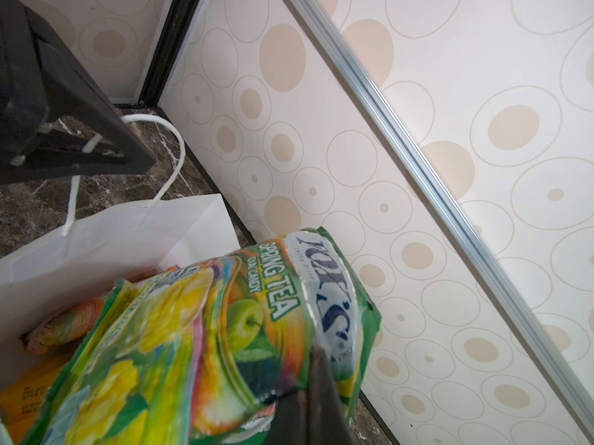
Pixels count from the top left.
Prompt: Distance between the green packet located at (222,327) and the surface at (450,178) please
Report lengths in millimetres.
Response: roughly 442 millimetres

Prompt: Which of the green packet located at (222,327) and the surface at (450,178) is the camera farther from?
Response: the surface at (450,178)

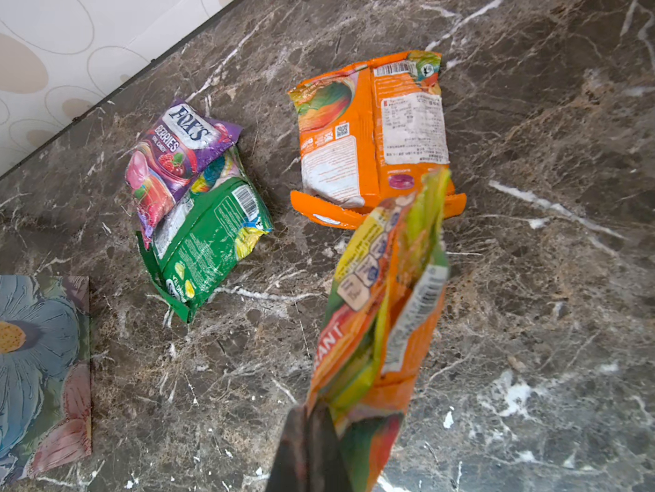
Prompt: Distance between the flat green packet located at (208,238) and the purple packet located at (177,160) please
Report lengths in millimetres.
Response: roughly 88 millimetres

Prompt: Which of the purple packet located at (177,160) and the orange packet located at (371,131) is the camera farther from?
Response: the purple packet

